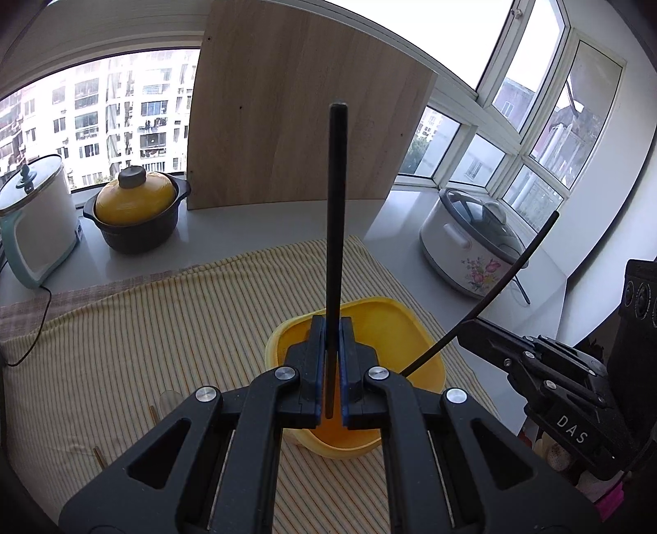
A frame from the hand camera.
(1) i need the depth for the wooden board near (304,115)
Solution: 43.5 centimetres.
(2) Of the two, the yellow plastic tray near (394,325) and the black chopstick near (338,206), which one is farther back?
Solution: The yellow plastic tray.
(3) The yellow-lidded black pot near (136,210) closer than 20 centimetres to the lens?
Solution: No.
